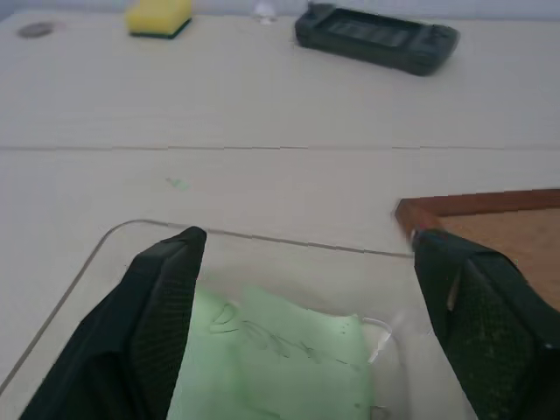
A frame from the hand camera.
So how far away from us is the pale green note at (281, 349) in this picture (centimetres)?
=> About 16.5 centimetres from the camera.
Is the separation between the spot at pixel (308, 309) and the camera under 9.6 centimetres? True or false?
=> false
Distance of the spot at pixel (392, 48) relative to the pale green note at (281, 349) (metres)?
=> Best guess: 0.401 metres.
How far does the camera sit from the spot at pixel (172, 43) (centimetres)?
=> I'd say 48.5 centimetres.
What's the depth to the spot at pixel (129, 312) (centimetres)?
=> About 6.1 centimetres from the camera.
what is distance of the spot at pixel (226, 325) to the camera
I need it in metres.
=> Around 0.165 metres.
